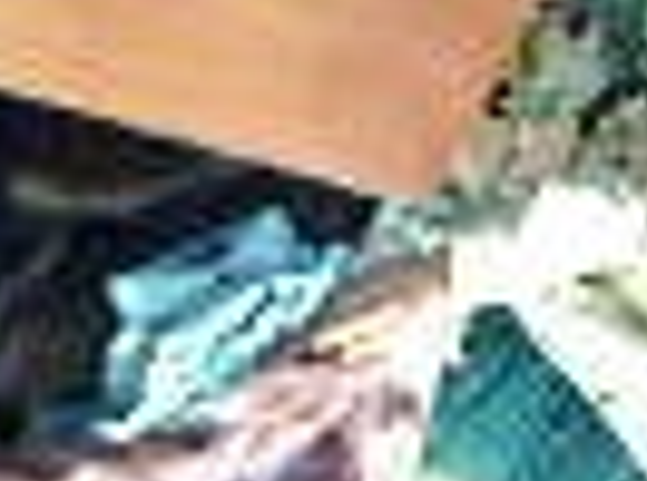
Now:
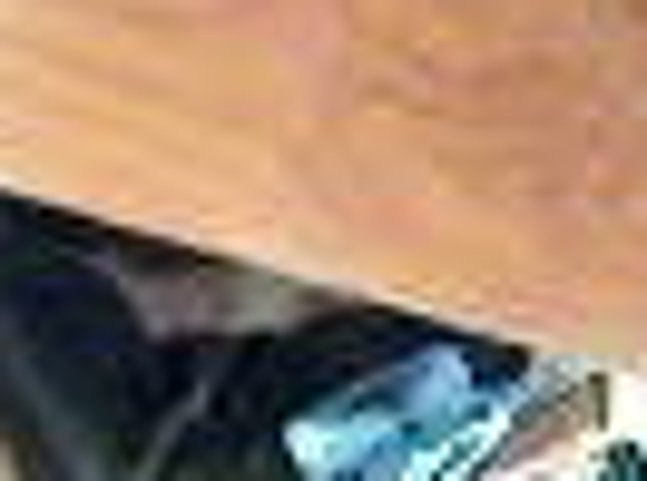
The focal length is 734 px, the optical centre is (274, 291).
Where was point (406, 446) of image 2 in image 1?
[220, 293]
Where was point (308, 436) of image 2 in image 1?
[128, 287]
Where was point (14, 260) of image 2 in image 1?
out of view
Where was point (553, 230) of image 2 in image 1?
[83, 5]
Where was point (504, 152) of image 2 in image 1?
out of view
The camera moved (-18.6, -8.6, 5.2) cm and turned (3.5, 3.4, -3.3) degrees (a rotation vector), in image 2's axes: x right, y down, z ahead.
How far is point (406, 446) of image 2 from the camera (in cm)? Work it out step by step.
Same point in image 1: (220, 293)
Lens distortion: small
Without the rotation = (220, 293) rotated by (-3.5, -3.4, 3.3) degrees = (175, 334)
Disparity in x = 175 - 406 = -231 px
Pixels from centre = 175 - 274 = -99 px
Depth = (focal length * move right - pixels from centre * move ahead) / disparity = (734 * (-18.6) - (-99) * 5.2) / (-231) = (-13652.4 - (-514.8)) / (-231) = -13137.6 / (-231) = 56.9 cm
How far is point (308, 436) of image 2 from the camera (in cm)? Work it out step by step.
Same point in image 1: (128, 287)
Lens distortion: small
Without the rotation = (128, 287) rotated by (-3.5, -3.4, 3.3) degrees = (81, 322)
Disparity in x = 81 - 308 = -227 px
Pixels from centre = 81 - 274 = -193 px
Depth = (focal length * move right - pixels from centre * move ahead) / disparity = (734 * (-18.6) - (-193) * 5.2) / (-227) = (-13652.4 - (-1003.6)) / (-227) = -12648.8 / (-227) = 55.7 cm
